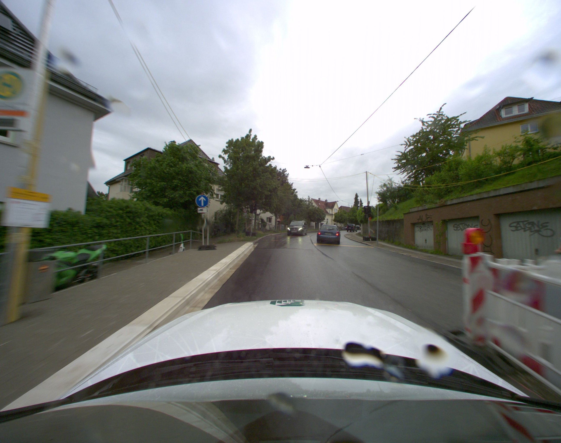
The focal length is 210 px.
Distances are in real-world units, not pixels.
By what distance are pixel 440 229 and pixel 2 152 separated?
17933 mm

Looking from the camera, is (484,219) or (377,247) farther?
(377,247)

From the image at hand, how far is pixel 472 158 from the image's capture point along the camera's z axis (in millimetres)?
12664

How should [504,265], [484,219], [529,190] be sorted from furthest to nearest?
[484,219] → [529,190] → [504,265]

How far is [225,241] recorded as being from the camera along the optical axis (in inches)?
586

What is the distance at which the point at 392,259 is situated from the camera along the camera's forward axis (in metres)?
9.01

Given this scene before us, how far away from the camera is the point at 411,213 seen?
48.1 feet

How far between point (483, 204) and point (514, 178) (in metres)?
2.30

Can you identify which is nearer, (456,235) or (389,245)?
(456,235)

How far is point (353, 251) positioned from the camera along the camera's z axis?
1146 centimetres

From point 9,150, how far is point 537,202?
16.9 m

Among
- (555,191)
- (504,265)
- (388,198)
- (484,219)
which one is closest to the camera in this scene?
(504,265)

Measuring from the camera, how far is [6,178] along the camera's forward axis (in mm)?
5804

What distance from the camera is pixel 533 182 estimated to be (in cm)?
808

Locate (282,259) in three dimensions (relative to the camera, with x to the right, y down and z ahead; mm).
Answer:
(-75, 1548, 8472)

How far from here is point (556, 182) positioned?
6.97 metres

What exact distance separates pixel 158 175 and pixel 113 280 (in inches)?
484

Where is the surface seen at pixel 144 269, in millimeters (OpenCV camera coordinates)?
(-3721, 1307, 5594)

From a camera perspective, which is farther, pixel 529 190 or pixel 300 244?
pixel 300 244

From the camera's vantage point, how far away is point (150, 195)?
14.5m

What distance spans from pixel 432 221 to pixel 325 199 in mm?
66621

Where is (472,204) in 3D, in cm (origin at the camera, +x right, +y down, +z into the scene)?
(894, -73, 998)

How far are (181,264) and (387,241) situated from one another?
16.7m
